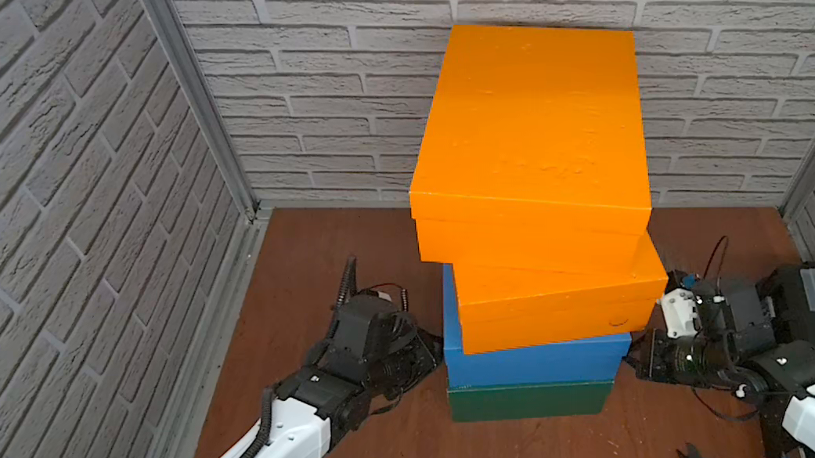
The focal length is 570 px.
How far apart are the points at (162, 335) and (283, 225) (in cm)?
34.3
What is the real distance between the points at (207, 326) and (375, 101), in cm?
53.8
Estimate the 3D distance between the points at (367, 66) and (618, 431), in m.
0.77
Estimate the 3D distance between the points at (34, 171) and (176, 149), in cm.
32.7
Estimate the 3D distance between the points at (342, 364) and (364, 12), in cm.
61.3
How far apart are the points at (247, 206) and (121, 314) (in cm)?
44.5
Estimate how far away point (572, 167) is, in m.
0.61
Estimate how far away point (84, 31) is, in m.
0.76
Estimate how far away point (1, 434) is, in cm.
64.0
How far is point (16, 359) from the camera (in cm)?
65.3
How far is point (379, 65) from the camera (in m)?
1.02
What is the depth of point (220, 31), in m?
0.97
